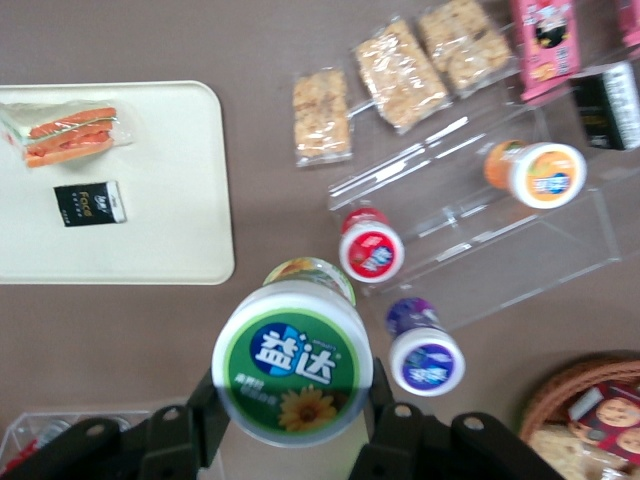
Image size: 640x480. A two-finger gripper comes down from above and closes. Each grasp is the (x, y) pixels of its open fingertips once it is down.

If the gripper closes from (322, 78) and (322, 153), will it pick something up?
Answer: No

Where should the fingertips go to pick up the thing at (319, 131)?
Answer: [[287, 120], [358, 113]]

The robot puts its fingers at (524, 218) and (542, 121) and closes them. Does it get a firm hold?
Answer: Yes

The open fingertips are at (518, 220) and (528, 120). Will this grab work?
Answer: Yes

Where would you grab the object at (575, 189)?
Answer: [[518, 212], [549, 131]]

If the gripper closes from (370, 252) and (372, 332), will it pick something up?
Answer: No

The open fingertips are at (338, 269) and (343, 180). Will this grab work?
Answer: No

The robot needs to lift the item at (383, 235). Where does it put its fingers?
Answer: [[330, 253], [408, 236]]

